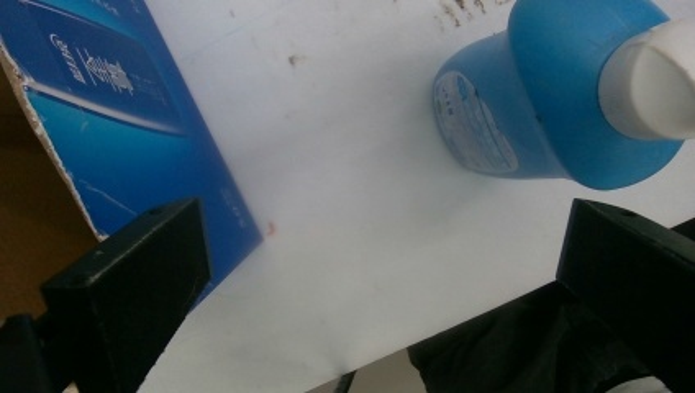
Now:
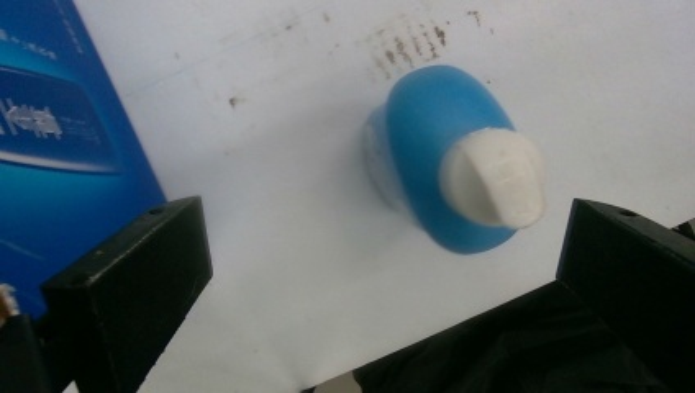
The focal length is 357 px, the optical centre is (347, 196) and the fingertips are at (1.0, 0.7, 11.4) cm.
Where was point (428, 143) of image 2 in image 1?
[577, 55]
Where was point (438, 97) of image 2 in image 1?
[586, 3]
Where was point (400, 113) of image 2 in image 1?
[533, 29]
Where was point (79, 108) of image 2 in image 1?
[145, 67]
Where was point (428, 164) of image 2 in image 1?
[577, 80]
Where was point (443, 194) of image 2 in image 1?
[606, 111]
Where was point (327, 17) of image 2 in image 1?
out of view
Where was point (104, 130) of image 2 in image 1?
[167, 91]
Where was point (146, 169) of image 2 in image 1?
[207, 134]
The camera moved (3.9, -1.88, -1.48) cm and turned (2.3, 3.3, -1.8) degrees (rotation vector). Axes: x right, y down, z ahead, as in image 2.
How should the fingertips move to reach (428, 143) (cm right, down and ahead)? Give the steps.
Match in image 1: (577, 55)
Lens distortion: small
With the camera's turn undone = (577, 55) rotated by (-2.3, -3.3, 1.8) degrees = (550, 82)
Disparity in x = 550 - 428 = 122 px
Pixels from centre = 550 - 347 = 203 px
Depth = (focal length * move right - pixels from centre * move ahead) / disparity = (357 * 3.9 - 203 * (-1.48)) / 122 = (1392.3 - (-300.44)) / 122 = 1692.74 / 122 = 13.9 cm
Right of the camera = (x - centre x) * depth / focal length = (428 - 347) * 13.9 / 357 = 3.2 cm
Down from the camera = (y - centre y) * depth / focal length = (143 - 196) * 13.9 / 357 = -2.1 cm
Offset = (right, down, depth) - fingertips = (3.2, -2.1, 13.9) - (1.0, 0.7, 11.4) = (2.2, -2.8, 2.5) cm
Is that point where the fingertips would close? no
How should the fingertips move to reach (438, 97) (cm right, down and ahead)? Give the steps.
Match in image 1: (586, 3)
Lens distortion: small
With the camera's turn undone = (586, 3) rotated by (-2.3, -3.3, 1.8) degrees = (558, 34)
Disparity in x = 558 - 438 = 120 px
Pixels from centre = 558 - 347 = 211 px
Depth = (focal length * move right - pixels from centre * move ahead) / disparity = (357 * 3.9 - 211 * (-1.48)) / 120 = (1392.3 - (-312.28)) / 120 = 1704.58 / 120 = 14.2 cm
Right of the camera = (x - centre x) * depth / focal length = (438 - 347) * 14.2 / 357 = 3.6 cm
Down from the camera = (y - centre y) * depth / focal length = (97 - 196) * 14.2 / 357 = -3.9 cm
Offset = (right, down, depth) - fingertips = (3.6, -3.9, 14.2) - (1.0, 0.7, 11.4) = (2.6, -4.6, 2.8) cm
Is that point where the fingertips would close? no
